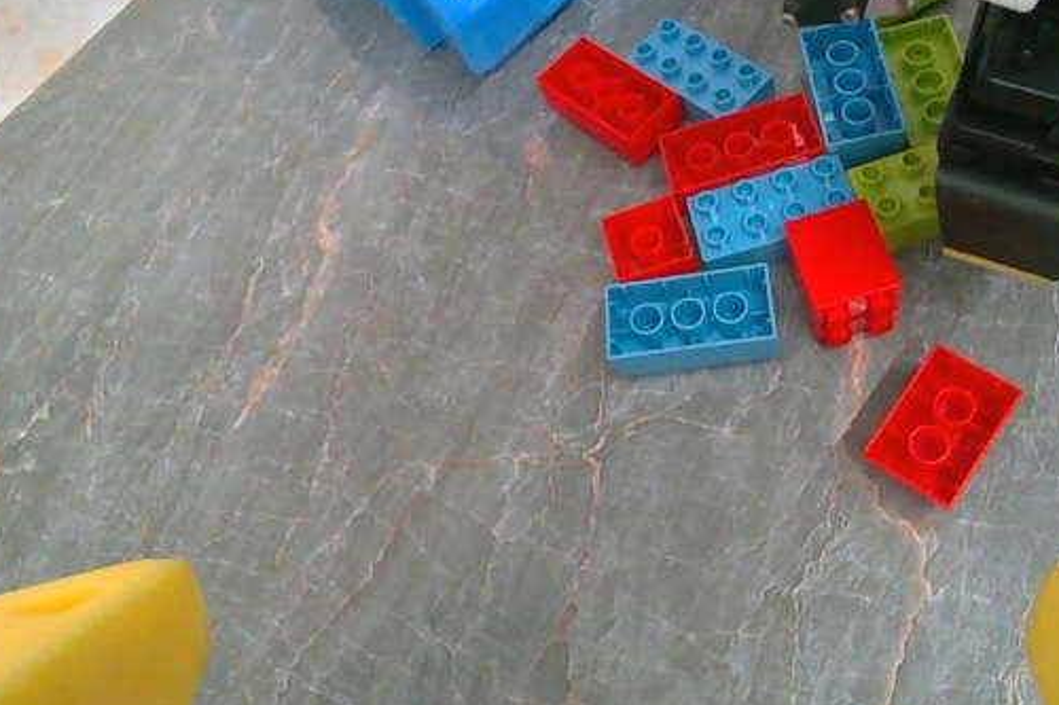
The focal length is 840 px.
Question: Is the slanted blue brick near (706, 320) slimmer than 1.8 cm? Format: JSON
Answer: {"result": false}

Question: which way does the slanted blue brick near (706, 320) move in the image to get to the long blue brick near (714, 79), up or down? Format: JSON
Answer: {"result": "up"}

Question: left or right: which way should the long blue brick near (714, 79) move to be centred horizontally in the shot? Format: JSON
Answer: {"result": "left"}

